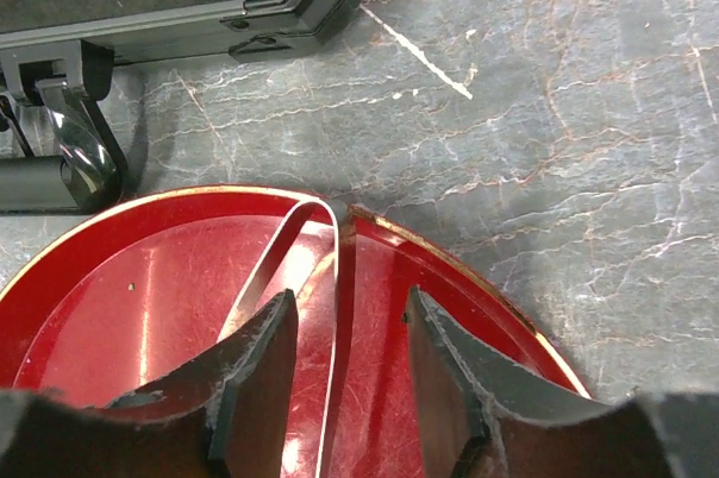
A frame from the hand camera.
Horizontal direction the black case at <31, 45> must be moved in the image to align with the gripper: right.
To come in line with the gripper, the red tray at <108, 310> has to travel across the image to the right.
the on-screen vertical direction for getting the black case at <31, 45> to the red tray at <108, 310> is down
